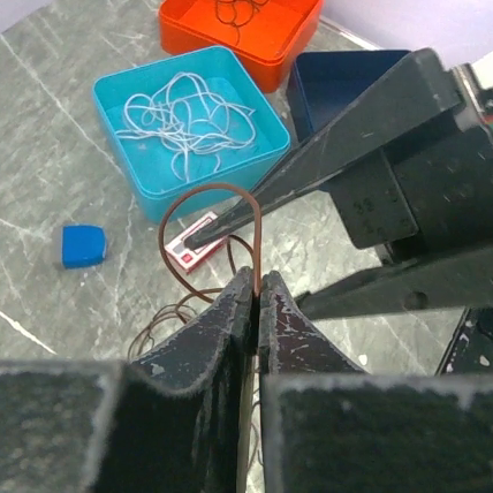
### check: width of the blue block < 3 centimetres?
Nope.

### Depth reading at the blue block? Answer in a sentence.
It's roughly 52.0 centimetres from the lens.

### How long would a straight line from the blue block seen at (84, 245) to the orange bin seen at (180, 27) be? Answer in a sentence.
It comes to 32.1 centimetres.

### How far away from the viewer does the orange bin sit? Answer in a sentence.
The depth is 65.4 centimetres.

